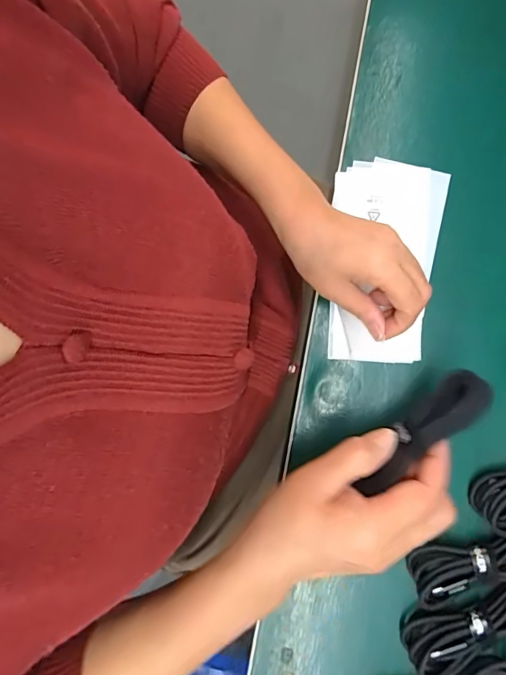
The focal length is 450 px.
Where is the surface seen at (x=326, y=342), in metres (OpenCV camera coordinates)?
(0.065, -0.004, 0.370)

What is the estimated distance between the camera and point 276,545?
11.54 inches

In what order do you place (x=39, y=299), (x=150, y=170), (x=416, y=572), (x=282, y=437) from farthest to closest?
1. (x=282, y=437)
2. (x=416, y=572)
3. (x=150, y=170)
4. (x=39, y=299)

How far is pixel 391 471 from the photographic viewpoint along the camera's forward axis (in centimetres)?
29.2

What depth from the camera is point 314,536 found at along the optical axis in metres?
0.281

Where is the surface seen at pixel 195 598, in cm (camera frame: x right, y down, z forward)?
(-2.6, 14.5, 31.6)

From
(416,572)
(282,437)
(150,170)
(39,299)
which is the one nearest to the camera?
(39,299)

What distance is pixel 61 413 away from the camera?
0.211m

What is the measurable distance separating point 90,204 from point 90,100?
0.056m

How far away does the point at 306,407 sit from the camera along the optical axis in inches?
14.70

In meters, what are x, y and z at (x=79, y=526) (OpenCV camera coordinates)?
(-0.066, 0.071, 0.223)

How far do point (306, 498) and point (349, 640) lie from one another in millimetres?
148

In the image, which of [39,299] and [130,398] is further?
[130,398]

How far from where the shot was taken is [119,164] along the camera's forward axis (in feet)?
0.699

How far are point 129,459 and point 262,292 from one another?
0.184 m

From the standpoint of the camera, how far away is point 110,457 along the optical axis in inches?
8.91

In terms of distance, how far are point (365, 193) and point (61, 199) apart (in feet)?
0.833

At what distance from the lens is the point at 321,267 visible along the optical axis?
1.014ft

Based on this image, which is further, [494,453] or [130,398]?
[494,453]

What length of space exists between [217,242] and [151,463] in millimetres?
111

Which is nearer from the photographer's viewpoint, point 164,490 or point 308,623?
point 164,490

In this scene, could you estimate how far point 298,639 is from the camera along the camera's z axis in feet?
1.230

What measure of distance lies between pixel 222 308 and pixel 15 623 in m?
0.147
